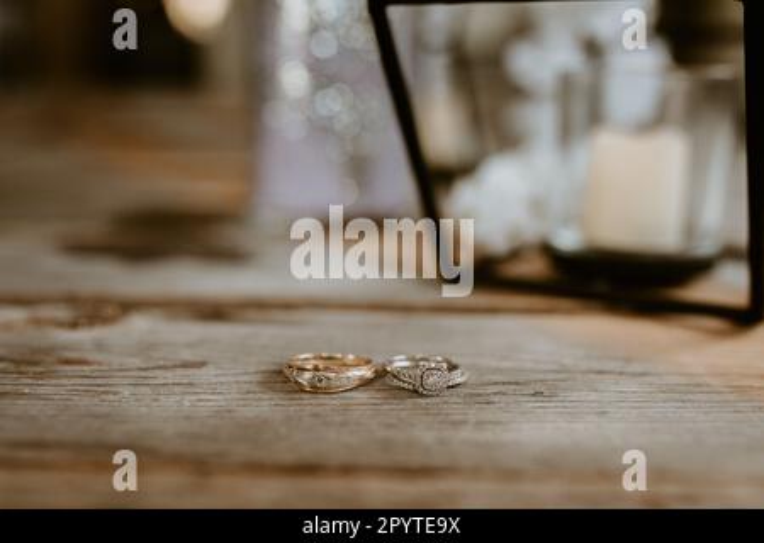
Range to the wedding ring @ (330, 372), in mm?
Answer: The wedding ring @ (330, 372) sits about 302 millimeters away.
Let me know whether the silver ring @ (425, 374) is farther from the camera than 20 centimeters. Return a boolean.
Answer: True
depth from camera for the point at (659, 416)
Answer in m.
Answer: Depth: 0.286 meters.
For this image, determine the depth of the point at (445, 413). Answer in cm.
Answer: Its depth is about 28.7 centimeters.
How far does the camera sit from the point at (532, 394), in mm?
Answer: Its depth is about 299 millimeters.
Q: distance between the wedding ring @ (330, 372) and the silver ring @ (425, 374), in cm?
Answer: They're about 2.3 centimeters apart.
